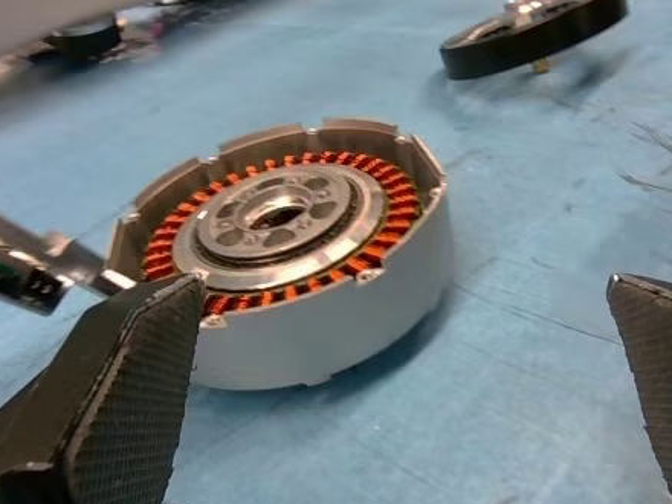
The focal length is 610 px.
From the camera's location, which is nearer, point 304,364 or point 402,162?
point 304,364

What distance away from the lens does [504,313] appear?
16.7cm

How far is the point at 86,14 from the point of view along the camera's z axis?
1.740ft

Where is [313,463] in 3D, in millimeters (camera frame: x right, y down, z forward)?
(-5, 51, 142)

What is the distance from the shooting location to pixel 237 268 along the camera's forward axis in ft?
0.505

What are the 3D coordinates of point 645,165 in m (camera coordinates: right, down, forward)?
(0.111, -0.031, 0.207)

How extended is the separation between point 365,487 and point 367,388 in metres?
0.029

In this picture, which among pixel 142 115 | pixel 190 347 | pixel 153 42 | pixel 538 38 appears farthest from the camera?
pixel 153 42

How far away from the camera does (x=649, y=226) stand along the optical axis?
0.182m

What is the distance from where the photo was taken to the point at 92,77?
49.3 centimetres

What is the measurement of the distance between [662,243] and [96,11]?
1.720ft

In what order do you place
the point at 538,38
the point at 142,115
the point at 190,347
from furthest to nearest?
1. the point at 142,115
2. the point at 538,38
3. the point at 190,347

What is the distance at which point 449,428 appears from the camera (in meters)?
0.141

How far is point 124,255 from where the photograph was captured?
165mm

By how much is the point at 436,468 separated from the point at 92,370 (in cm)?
9.0

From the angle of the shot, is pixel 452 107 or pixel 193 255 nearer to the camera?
pixel 193 255

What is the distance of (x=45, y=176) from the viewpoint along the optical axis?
34.0 cm

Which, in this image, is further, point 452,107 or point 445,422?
point 452,107

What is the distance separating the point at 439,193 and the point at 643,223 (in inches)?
2.86

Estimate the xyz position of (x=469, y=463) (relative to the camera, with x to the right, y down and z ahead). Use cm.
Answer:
(3.0, 4.8, 13.3)

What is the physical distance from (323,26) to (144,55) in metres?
0.165

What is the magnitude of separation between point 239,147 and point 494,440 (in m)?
0.124

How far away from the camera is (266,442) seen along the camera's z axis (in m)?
0.151
